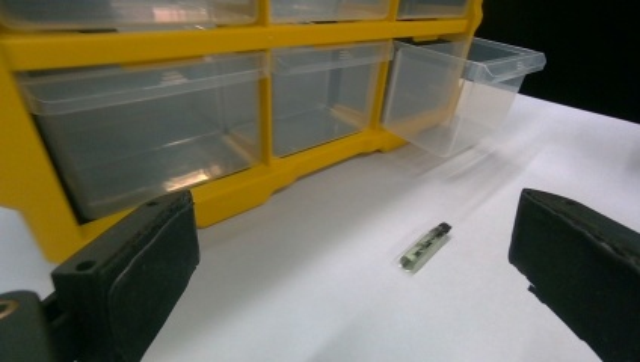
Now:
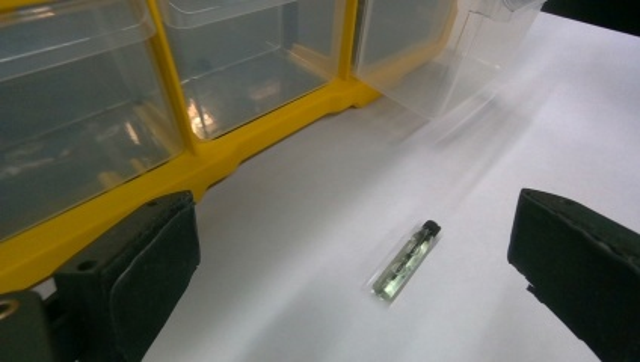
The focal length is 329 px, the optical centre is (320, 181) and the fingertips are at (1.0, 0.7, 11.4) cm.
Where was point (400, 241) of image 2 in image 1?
[421, 235]
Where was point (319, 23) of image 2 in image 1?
[356, 88]
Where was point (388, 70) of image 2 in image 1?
[408, 121]
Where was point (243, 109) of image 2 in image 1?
[300, 141]
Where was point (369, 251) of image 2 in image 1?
[396, 241]
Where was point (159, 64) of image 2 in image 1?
[259, 98]
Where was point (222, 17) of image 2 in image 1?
[307, 70]
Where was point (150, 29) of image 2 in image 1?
[262, 73]
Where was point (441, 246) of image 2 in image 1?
[453, 242]
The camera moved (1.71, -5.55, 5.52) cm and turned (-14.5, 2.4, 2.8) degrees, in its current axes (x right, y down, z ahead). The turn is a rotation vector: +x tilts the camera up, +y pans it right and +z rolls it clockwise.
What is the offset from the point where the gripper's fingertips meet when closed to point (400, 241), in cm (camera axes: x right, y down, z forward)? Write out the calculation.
Match in image 1: (421, 235)
Lens distortion: small
Corrected for the turn = (421, 235) rotated by (14.5, -2.4, -2.8) degrees = (406, 146)
Parallax in y = 146 − 241 = -95 px
Pixels from centre = 146 − 181 = -35 px
Depth = (focal length × move down − pixels from centre × move ahead) / parallax = (329 × (-5.55) − (-35) × 5.52) / (-95) = (-1825.95 − (-193.2)) / (-95) = -1632.75 / (-95) = 17.2 cm
Right of the camera = (x − centre x) × depth / focal length = (400 − 320) × 17.2 / 329 = 4.2 cm
Down from the camera = (y − centre y) × depth / focal length = (241 − 181) × 17.2 / 329 = 3.1 cm
Offset = (right, down, depth) − fingertips = (4.2, 3.1, 17.2) − (1.0, 0.7, 11.4) = (3.2, 2.4, 5.8) cm
If I closed now, would that point be between the fingertips? no
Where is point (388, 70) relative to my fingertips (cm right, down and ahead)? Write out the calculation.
Match in image 1: (408, 121)
Lens distortion: small
Corrected for the turn = (408, 121) rotated by (14.5, -2.4, -2.8) degrees = (395, 26)
Parallax in y = 26 − 70 = -44 px
Pixels from centre = 26 − 181 = -155 px
Depth = (focal length × move down − pixels from centre × move ahead) / parallax = (329 × (-5.55) − (-155) × 5.52) / (-44) = (-1825.95 − (-855.6)) / (-44) = -970.35 / (-44) = 22.1 cm
Right of the camera = (x − centre x) × depth / focal length = (388 − 320) × 22.1 / 329 = 4.6 cm
Down from the camera = (y − centre y) × depth / focal length = (70 − 181) × 22.1 / 329 = -7.5 cm
Offset = (right, down, depth) − fingertips = (4.6, -7.5, 22.1) − (1.0, 0.7, 11.4) = (3.6, -8.2, 10.7) cm
If I closed now, would that point be between the fingertips? no
